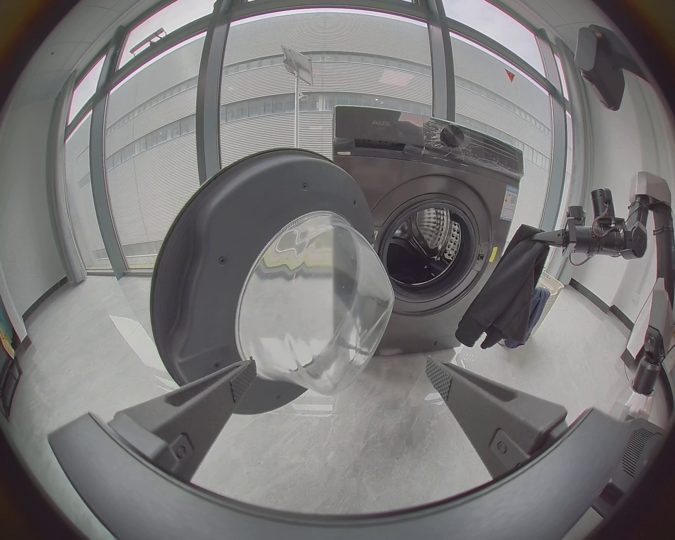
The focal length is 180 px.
Q: Checking: how far is the spot at pixel 201,192 from my camera right now? Answer in cm. A rough figure will do.
A: 14 centimetres
Q: 10 centimetres: is the spot at pixel 430,123 farther than that from the camera?
A: yes
Q: distance from camera to the spot at pixel 221,174? Answer in cm. A rough figure will do.
A: 14 centimetres
Q: What's the range from the camera to the spot at pixel 366,135? Answer in cm. A rough figure will do.
A: 35 centimetres
Q: Find out if the spot at pixel 339,413 is farther than 130 centimetres from the camera
A: no
